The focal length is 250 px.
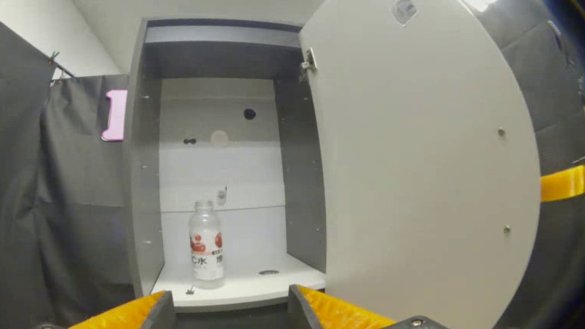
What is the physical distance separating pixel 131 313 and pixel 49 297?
3.998ft

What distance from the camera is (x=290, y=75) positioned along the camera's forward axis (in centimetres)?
64.6

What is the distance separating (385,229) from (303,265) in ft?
1.063

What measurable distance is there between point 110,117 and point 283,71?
984 millimetres

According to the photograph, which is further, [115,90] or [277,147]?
[115,90]

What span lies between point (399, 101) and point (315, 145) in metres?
0.264

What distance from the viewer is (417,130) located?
0.952 ft

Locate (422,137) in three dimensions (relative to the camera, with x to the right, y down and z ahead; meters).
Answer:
(0.171, -0.038, 0.285)

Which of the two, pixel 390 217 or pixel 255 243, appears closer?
pixel 390 217

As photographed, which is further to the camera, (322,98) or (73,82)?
(73,82)

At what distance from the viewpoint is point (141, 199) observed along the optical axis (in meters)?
0.384

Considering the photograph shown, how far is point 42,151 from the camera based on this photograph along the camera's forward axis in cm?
71.9

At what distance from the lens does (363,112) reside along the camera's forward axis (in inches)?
15.06

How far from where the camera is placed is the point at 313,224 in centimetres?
57.0

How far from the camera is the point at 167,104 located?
0.664 m

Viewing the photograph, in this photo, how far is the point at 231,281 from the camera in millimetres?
477

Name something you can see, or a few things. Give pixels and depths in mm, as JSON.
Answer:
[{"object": "cabinet door", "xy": [420, 144], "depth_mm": 289}]

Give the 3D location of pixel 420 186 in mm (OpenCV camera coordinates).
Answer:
(171, 31, 292)
